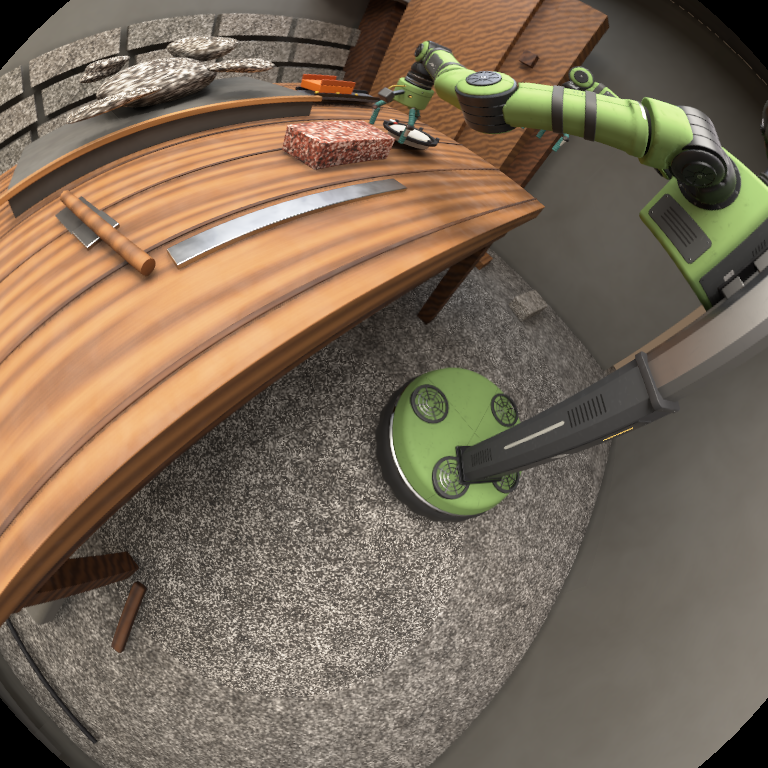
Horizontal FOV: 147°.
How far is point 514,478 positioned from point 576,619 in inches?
31.76

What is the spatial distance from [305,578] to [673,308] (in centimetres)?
253.5

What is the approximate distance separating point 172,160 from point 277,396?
83.8 cm

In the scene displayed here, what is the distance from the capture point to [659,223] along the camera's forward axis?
0.279m

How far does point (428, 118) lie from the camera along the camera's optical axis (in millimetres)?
1224

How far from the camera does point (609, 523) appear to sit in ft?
3.716

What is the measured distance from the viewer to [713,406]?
89.5 cm

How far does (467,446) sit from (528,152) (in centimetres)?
170.0

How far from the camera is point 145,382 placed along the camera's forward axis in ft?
0.699

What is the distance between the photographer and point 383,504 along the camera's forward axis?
3.297ft

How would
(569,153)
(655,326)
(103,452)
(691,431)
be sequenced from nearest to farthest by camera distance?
1. (103,452)
2. (691,431)
3. (569,153)
4. (655,326)

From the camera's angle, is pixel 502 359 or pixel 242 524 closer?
pixel 242 524

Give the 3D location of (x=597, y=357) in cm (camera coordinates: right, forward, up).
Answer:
(168.7, 194.0, 20.9)

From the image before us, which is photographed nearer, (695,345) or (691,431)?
(695,345)

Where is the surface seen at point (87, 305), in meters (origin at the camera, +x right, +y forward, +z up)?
(-0.336, 0.211, 0.089)

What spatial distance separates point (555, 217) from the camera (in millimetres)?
1582

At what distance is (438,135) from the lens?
846mm

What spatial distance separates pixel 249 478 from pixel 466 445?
0.727 meters

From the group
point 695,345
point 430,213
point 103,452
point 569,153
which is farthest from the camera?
point 569,153

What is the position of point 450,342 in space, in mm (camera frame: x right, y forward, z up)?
(330, 1449, 206)

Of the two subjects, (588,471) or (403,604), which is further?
(588,471)

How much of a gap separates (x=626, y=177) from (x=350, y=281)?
79.98 inches

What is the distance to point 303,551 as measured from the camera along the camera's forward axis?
846 millimetres
